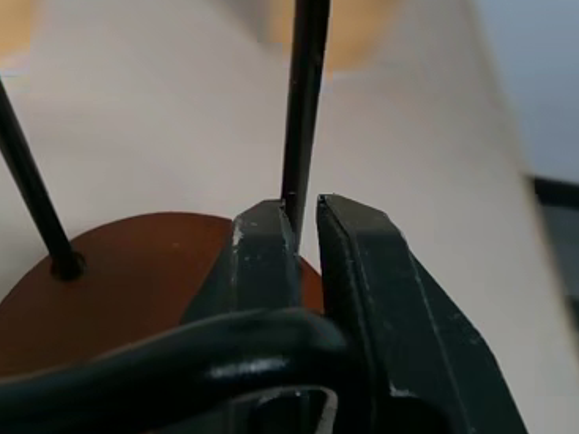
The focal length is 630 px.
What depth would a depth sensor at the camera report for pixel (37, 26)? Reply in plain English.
28.8 centimetres from the camera.
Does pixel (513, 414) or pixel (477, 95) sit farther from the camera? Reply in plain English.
That's pixel (477, 95).
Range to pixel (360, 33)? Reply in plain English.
I'd estimate 27.6 centimetres.
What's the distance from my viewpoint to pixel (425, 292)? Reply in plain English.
About 7.3 centimetres from the camera.
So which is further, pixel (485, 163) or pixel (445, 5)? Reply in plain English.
Pixel (445, 5).
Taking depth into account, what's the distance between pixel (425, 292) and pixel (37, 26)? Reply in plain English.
About 27.6 centimetres.
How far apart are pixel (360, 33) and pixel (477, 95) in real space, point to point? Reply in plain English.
Somewhere around 8.0 centimetres.
